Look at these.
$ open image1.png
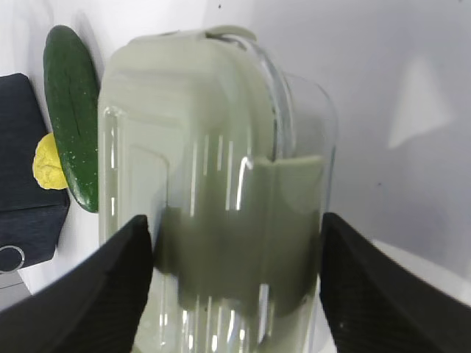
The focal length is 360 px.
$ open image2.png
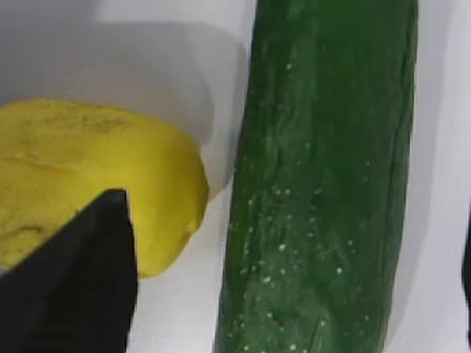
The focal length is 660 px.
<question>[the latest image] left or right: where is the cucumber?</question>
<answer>Right.</answer>
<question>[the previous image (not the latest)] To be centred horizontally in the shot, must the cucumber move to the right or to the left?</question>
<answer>Right.</answer>
